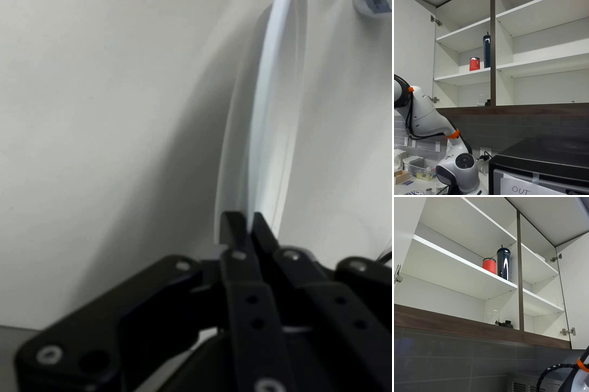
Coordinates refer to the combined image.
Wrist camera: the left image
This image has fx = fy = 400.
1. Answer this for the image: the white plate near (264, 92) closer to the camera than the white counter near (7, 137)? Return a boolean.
true
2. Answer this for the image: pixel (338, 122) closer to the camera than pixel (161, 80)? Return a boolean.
false
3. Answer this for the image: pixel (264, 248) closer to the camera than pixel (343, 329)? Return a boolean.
false
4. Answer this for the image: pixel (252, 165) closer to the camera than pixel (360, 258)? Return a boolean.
false
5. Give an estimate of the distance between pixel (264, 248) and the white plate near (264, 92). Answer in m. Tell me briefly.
Close to 0.066 meters.
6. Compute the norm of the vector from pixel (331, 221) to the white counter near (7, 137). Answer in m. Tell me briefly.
Around 0.378 meters, point to point.
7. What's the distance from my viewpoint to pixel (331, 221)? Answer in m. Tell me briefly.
It's 0.486 meters away.
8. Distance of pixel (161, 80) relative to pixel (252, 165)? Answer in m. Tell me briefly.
Looks like 0.140 meters.
